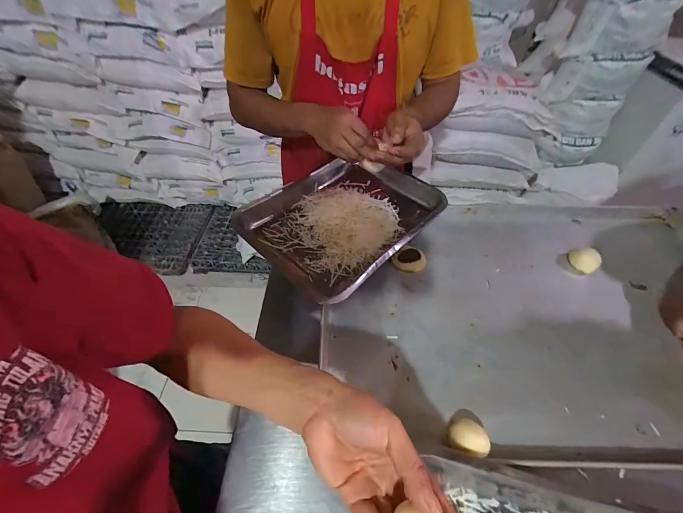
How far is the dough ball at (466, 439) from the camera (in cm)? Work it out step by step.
Endpoints: (447, 427), (490, 444)
Actual span ≈ 5.6 cm
Apparent span = √((490 − 447)² + (444 − 427)²) = 46 px
Focal length ≈ 310 px
Distance = focal length × actual span / apparent span = 310 × 5.6 / 46 = 37.7 cm
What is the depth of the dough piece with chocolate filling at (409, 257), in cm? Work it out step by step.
Endpoints: (390, 259), (426, 259)
Actual span ≈ 6.4 cm
Apparent span = 426 − 390 = 36 px
Distance = focal length × actual span / apparent span = 310 × 6.4 / 36 = 55.1 cm
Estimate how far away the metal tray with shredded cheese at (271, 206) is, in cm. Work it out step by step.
Endpoints: (286, 277), (403, 171)
Actual span ≈ 29.5 cm
Apparent span = √((403 − 286)² + (277 − 171)²) = 158 px
Distance = focal length × actual span / apparent span = 310 × 29.5 / 158 = 57.9 cm
